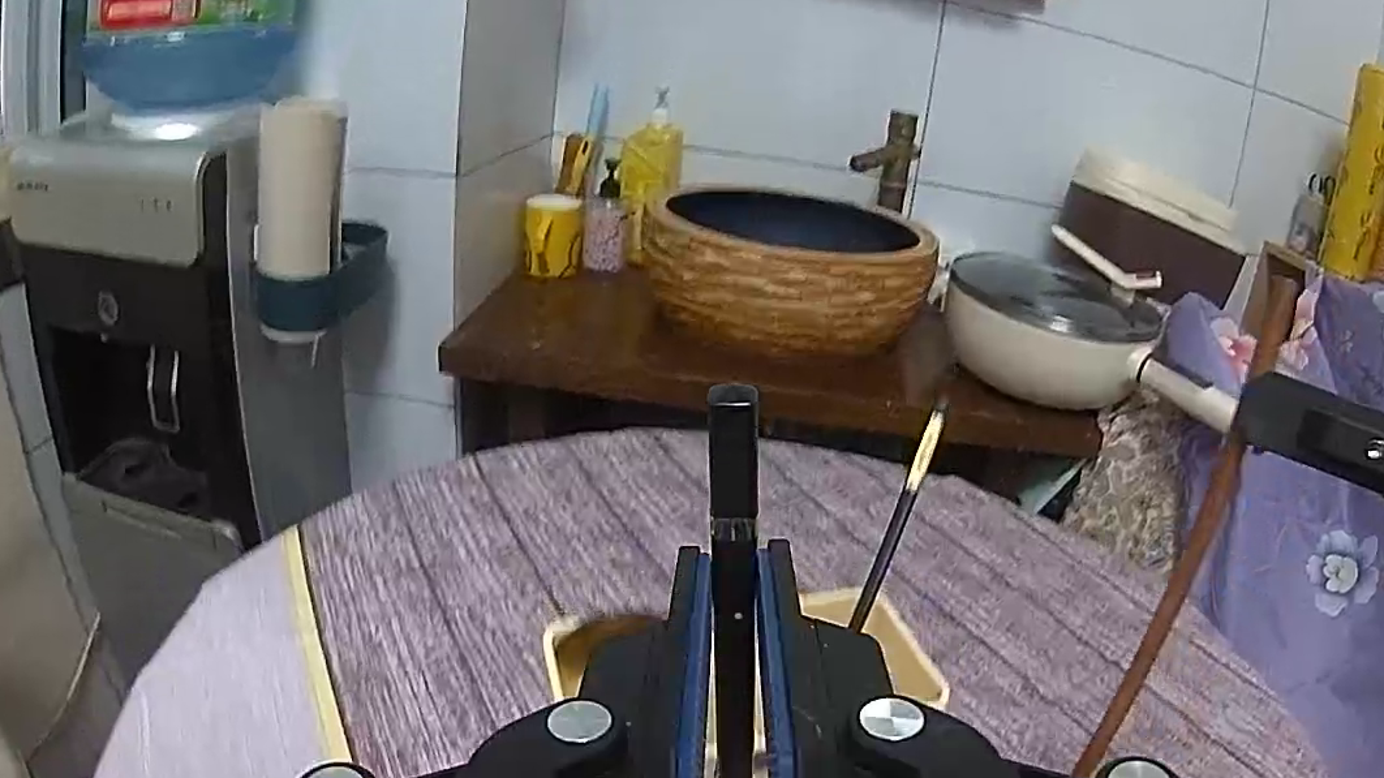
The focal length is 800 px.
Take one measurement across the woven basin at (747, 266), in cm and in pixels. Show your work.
Actual size ≈ 33.6 cm
Opposite edges: (645, 249), (924, 295)
Size in the image = √((924 - 645)² + (295 - 249)²) = 283 px
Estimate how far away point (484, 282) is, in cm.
101.7
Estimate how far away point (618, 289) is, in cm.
110.7
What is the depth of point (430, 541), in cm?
54.3
